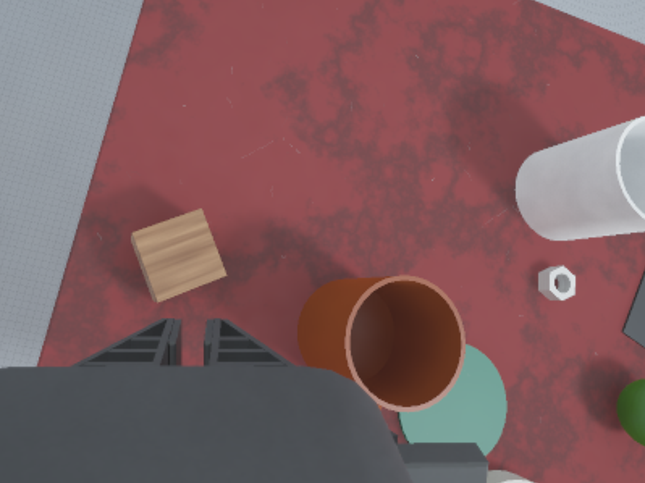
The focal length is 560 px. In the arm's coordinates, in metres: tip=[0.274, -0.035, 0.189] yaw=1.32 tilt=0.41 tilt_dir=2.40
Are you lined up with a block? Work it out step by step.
Block: pixel (177, 256)
Spot straight below the gripper: (145, 310)
Offset right in the picture ~ 0.016 m
Offset up in the picture ~ 0.036 m
Picture right, in the arm's axes = (cos(yaw), sin(yaw)) = (cos(1.32), sin(1.32)) = (0.248, 0.969)
Picture up, in the arm's axes = (-sin(yaw), cos(yaw)) = (-0.969, 0.248)
Move = offset right * picture right + offset up * picture up = 0.016 * (0.248, 0.969) + 0.036 * (-0.969, 0.248) = (-0.031, 0.024) m
Target = tip + move = (0.274, -0.035) + (-0.031, 0.024) = (0.243, -0.011) m
Distance to move = sqrt((-0.031)**2 + 0.024**2) = 0.039 m
Lined up (within 0.02 m)? 0.039 >= 0.02, so no
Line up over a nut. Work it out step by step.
Nut: pixel (563, 280)
Spot straight below the gripper: (145, 310)
Offset right in the picture ~ 0.349 m
Offset up in the picture ~ 0.024 m
Picture right, in the arm's axes = (cos(yaw), sin(yaw)) = (cos(1.32), sin(1.32)) = (0.248, 0.969)
Picture up, in the arm's axes = (-sin(yaw), cos(yaw)) = (-0.969, 0.248)
Move = offset right * picture right + offset up * picture up = 0.349 * (0.248, 0.969) + 0.024 * (-0.969, 0.248) = (0.063, 0.344) m
Target = tip + move = (0.274, -0.035) + (0.063, 0.344) = (0.337, 0.309) m
Distance to move = sqrt(0.063**2 + 0.344**2) = 0.350 m
Lined up already (within 0.02 m)? 0.350 >= 0.02, so no
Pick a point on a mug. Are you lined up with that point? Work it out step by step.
Mug: pixel (387, 338)
Spot straight below the gripper: (145, 310)
Offset right in the picture ~ 0.182 m
Offset up in the picture ~ -0.021 m
Picture right, in the arm's axes = (cos(yaw), sin(yaw)) = (cos(1.32), sin(1.32)) = (0.248, 0.969)
Picture up, in the arm's axes = (-sin(yaw), cos(yaw)) = (-0.969, 0.248)
Move = offset right * picture right + offset up * picture up = 0.182 * (0.248, 0.969) + (-0.021) * (-0.969, 0.248) = (0.065, 0.171) m
Target = tip + move = (0.274, -0.035) + (0.065, 0.171) = (0.339, 0.136) m
Distance to move = sqrt(0.065**2 + 0.171**2) = 0.183 m
Lined up (within 0.02 m)? 0.183 >= 0.02, so no
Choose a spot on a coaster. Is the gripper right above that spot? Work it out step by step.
Coaster: pixel (463, 409)
Spot straight below the gripper: (145, 310)
Offset right in the picture ~ 0.246 m
Offset up in the picture ~ -0.077 m
Picture right, in the arm's axes = (cos(yaw), sin(yaw)) = (cos(1.32), sin(1.32)) = (0.248, 0.969)
Picture up, in the arm's axes = (-sin(yaw), cos(yaw)) = (-0.969, 0.248)
Move = offset right * picture right + offset up * picture up = 0.246 * (0.248, 0.969) + (-0.077) * (-0.969, 0.248) = (0.136, 0.219) m
Target = tip + move = (0.274, -0.035) + (0.136, 0.219) = (0.410, 0.184) m
Distance to move = sqrt(0.136**2 + 0.219**2) = 0.258 m
Lined up (within 0.02 m)? 0.258 >= 0.02, so no
